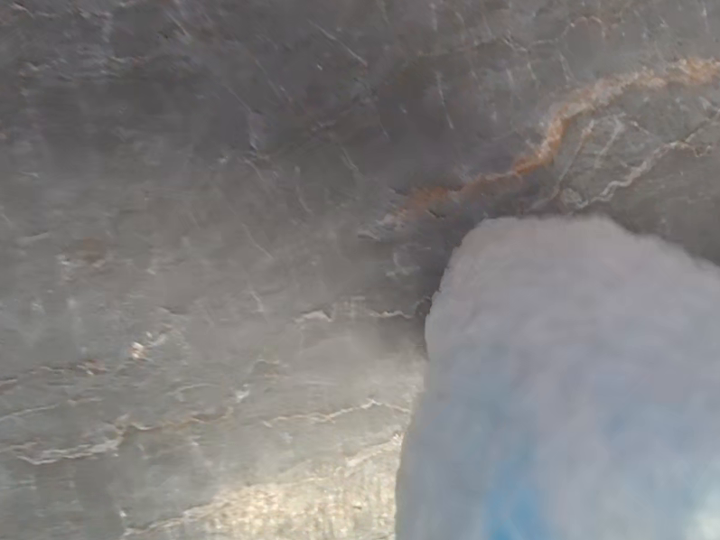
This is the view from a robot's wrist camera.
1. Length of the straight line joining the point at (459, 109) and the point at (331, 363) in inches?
4.5
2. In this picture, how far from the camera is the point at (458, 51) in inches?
10.2
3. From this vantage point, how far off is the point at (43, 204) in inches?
9.7
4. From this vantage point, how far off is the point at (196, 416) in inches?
10.1
